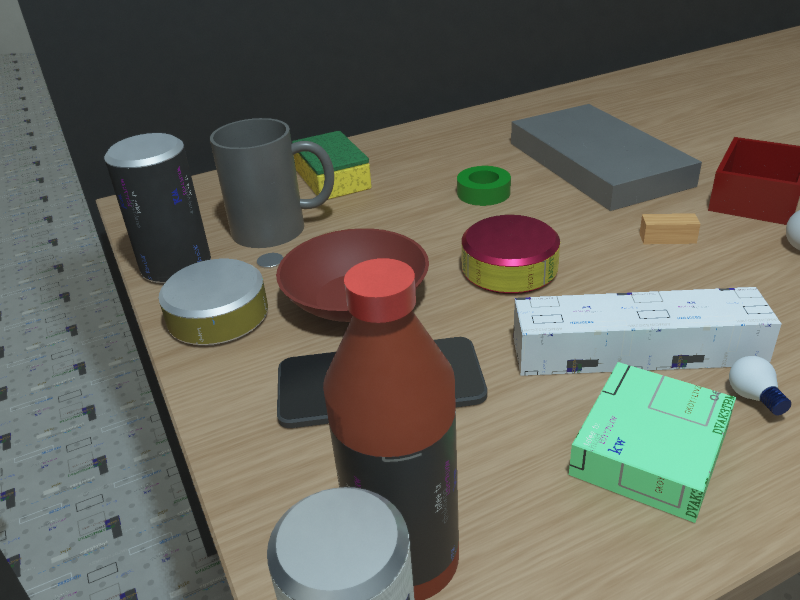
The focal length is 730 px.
Input: Can you tell how far the bulb @ 758,383 is from the camera (centimetres)?
Output: About 48.6 cm
Input: How distant is the sponge @ 343,161 from the tray @ 756,190 (centimetres)?
Output: About 40.8 cm
Input: farther from camera: the point at 335,49 or the sponge @ 343,161?
Output: The point at 335,49
Input: How far back is the tray @ 756,190 relative to the point at 217,300, as seen by the camera (centimetres)?
Output: About 10.5 cm
Input: The point at 637,311 closer than the point at 687,496? Reply YES or NO.
Output: NO
